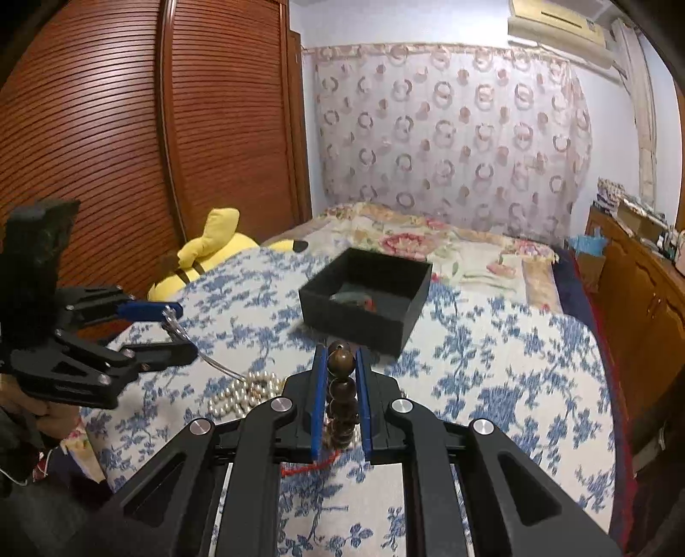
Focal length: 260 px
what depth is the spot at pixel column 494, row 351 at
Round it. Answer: Around 1 foot.
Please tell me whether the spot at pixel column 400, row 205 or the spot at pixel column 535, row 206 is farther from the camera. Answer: The spot at pixel column 400, row 205.
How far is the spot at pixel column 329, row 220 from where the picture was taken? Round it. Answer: Around 5 feet.
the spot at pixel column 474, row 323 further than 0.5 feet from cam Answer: Yes.
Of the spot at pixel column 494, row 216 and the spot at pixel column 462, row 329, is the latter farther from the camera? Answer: No.
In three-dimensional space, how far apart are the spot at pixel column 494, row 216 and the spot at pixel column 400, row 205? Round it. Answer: Around 3 feet.
